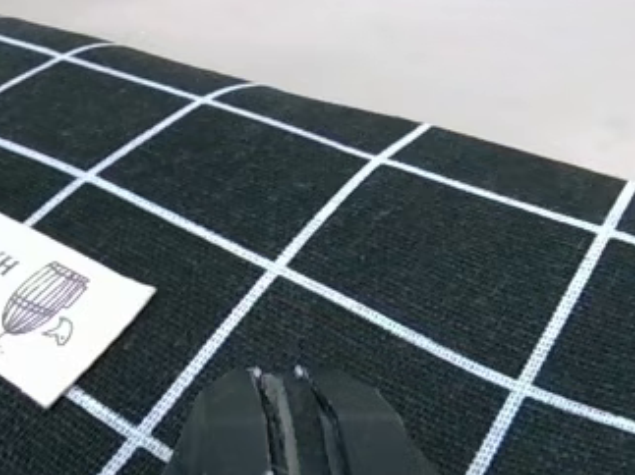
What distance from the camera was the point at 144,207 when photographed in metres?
0.144

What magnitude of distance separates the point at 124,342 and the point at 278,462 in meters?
0.055

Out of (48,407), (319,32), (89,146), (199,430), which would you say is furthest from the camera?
(319,32)

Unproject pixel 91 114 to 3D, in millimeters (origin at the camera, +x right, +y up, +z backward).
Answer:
(-49, 27, -168)

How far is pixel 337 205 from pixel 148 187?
1.42 inches

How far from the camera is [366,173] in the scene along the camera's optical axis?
0.502ft

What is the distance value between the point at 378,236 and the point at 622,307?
4.0cm

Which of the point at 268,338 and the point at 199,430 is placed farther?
the point at 268,338

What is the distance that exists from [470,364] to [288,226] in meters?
0.041

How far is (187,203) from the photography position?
0.145m

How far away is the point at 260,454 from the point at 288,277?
61 mm

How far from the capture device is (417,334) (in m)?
0.122

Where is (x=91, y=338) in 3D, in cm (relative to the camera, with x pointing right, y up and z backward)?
(-3.5, -1.6, -11.8)

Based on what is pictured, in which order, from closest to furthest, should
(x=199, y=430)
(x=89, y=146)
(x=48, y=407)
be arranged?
1. (x=199, y=430)
2. (x=48, y=407)
3. (x=89, y=146)

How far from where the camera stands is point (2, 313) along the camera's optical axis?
122 millimetres

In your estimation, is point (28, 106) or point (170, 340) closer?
point (170, 340)

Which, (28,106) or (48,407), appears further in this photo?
(28,106)

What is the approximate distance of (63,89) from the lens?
0.577 ft

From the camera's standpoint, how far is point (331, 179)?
0.151 m

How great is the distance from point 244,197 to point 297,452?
8.0 centimetres

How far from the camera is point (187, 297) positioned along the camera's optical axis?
0.126 meters

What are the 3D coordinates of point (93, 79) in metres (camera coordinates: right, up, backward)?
(-0.052, 0.037, -0.180)

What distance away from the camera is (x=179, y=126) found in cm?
16.4
